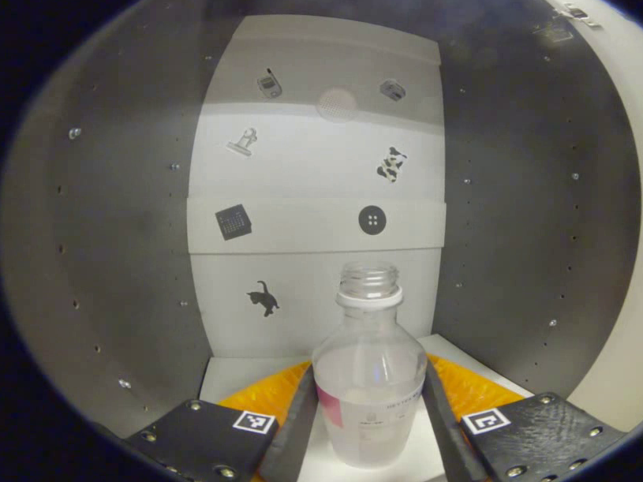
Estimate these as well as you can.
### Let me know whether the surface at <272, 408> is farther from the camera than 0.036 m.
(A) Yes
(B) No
(A)

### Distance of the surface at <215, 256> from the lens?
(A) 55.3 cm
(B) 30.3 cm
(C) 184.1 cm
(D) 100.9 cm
(B)

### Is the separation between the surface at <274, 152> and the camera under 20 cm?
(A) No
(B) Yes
(A)

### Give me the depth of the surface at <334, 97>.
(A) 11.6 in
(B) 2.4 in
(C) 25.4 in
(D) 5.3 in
(A)

